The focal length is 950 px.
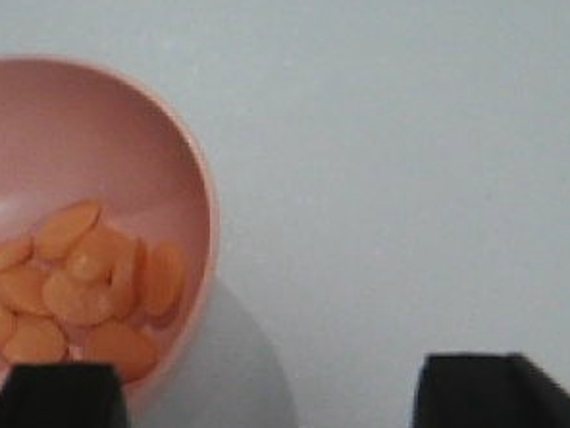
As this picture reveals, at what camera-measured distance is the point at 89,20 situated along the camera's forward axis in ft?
1.241

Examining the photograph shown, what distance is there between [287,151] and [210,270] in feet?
0.297

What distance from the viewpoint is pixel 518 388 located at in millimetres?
103

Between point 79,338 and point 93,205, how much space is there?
47 millimetres

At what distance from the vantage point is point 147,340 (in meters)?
0.298

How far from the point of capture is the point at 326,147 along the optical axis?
342 millimetres

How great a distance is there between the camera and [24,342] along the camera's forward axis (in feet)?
0.998

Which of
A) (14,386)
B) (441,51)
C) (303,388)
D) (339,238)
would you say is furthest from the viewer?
(441,51)

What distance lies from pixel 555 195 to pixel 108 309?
0.154m

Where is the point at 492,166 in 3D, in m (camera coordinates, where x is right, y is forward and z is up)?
(0.072, 0.333, 0.017)

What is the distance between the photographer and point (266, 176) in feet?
1.106

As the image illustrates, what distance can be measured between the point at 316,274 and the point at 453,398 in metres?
0.217

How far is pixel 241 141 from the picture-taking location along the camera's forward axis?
1.132 ft

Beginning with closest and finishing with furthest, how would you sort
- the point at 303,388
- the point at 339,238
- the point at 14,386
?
the point at 14,386, the point at 303,388, the point at 339,238

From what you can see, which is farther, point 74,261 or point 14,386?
point 74,261

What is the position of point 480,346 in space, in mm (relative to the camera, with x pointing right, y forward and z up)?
(61, 304, -41)

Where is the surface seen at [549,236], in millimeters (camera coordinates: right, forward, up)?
(88, 319, -7)

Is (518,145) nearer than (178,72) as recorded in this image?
Yes

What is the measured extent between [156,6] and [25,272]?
0.128m

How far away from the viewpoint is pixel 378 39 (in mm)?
363

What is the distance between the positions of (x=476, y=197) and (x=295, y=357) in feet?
0.275

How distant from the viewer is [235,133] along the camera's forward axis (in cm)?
34.7

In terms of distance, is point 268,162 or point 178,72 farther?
point 178,72
